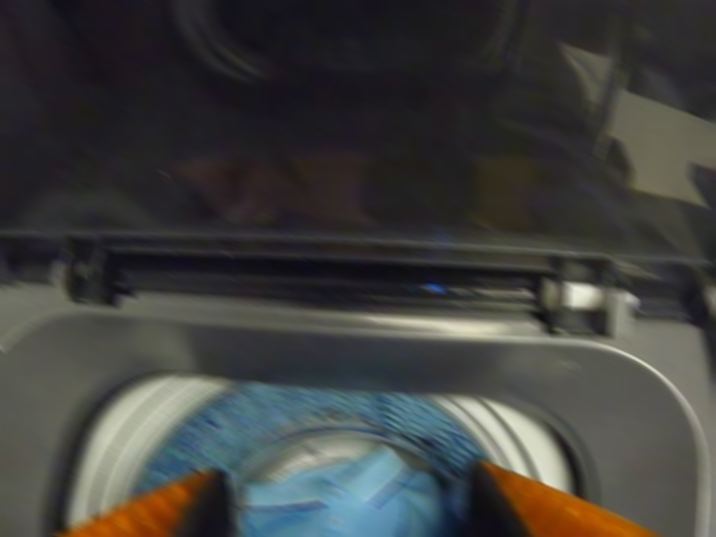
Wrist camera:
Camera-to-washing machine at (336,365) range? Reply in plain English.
Depth: 23.5 centimetres.
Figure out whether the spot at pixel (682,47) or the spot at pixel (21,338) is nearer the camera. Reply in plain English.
Pretty sure it's the spot at pixel (682,47).
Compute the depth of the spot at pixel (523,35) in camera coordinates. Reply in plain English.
About 12.5 centimetres.
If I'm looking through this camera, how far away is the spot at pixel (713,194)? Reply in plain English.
About 15.9 centimetres.
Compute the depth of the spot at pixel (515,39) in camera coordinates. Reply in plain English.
Approximately 12.6 centimetres.
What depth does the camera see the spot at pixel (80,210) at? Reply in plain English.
It's 20.0 centimetres away.
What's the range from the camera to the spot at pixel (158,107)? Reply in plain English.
The camera is 15.5 centimetres from the spot at pixel (158,107).
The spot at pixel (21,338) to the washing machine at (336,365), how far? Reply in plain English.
Around 17.2 centimetres, point to point.
